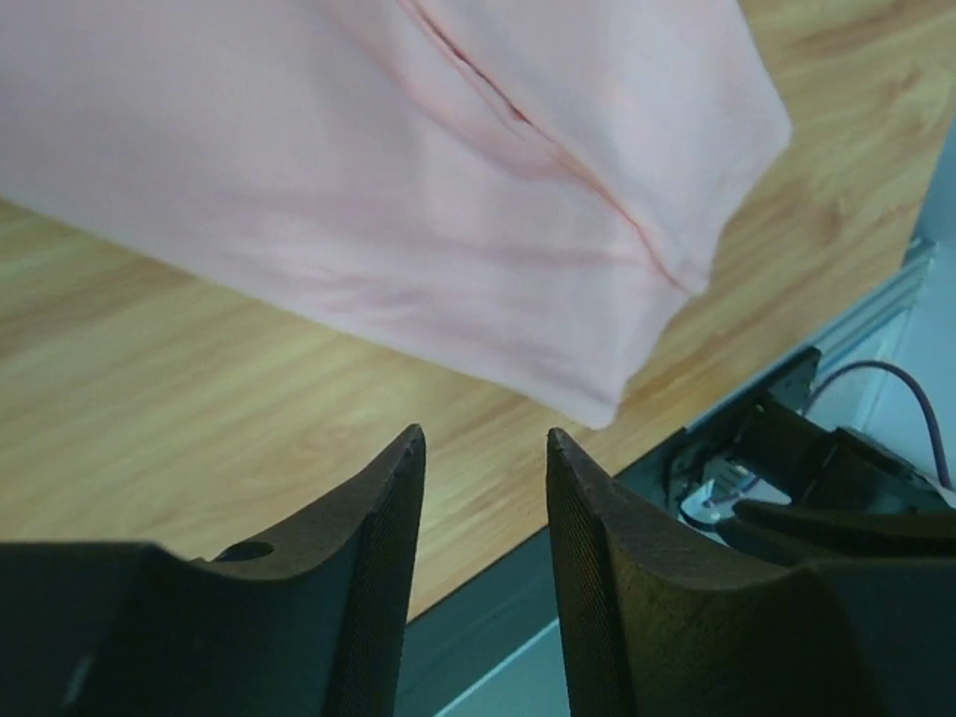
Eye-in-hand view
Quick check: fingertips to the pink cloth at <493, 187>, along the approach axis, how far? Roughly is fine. approx. 14 centimetres
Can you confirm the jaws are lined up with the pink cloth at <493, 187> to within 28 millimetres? yes
